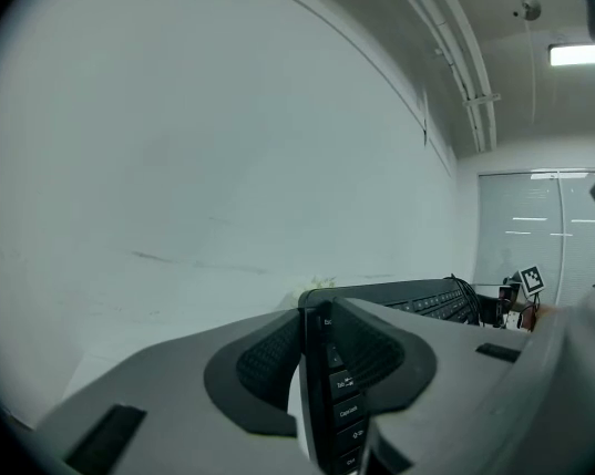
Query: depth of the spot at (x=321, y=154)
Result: ~52.0 cm
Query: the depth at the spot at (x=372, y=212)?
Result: ~67.9 cm
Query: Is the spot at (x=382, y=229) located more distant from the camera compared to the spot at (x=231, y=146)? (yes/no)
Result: Yes
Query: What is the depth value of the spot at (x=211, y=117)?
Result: ~34.9 cm
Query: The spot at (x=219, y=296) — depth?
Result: ~41.7 cm
